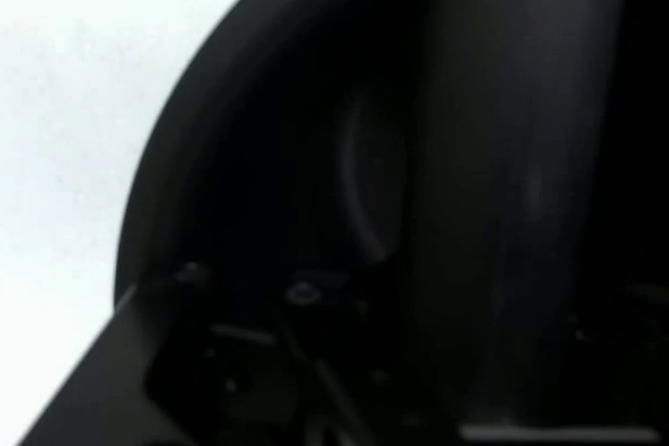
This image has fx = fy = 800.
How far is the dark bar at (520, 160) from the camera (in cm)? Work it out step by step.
Physical size ≈ 2.8 cm
Edges: (415, 144), (593, 172)
Size in pixels = √((593 - 415)² + (172 - 144)²) = 180 px
Depth = focal length · physical size / size in pixels = 800 · 2.8 / 180 = 12.4 cm
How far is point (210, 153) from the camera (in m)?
0.150
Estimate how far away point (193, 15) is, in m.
0.395
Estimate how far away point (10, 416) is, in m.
0.479
